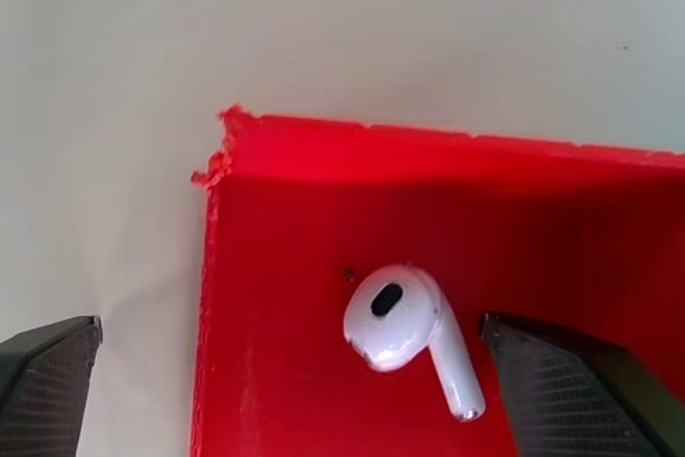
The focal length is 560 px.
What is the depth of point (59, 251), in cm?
10.6
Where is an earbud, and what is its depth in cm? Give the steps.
Pixel: (400, 315)
Edges: (363, 280), (484, 410)
Apparent span = √((484 - 363)² + (410 - 280)²) = 178 px
Real span ≈ 3.1 cm
Depth = focal length · real span / apparent span = 560 · 3.1 / 178 = 9.8 cm
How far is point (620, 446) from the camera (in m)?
0.064
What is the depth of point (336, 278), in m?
0.103
